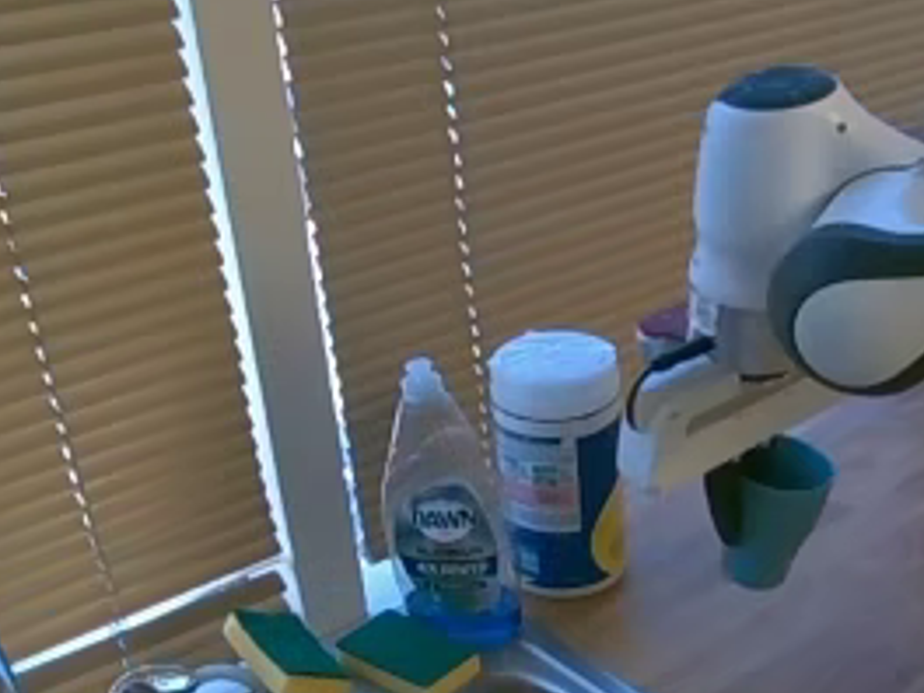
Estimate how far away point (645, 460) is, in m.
0.897
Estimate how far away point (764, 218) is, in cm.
82.0
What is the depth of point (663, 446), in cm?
89.0
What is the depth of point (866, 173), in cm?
81.0
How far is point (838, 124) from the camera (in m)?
0.798
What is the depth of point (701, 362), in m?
0.895
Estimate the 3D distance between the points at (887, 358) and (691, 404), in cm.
17.4
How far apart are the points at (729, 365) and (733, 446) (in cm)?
7.0
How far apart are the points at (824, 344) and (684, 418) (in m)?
0.159
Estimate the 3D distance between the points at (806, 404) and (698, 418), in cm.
10.5
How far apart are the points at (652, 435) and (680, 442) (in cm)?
2.4
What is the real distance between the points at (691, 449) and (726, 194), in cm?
17.2
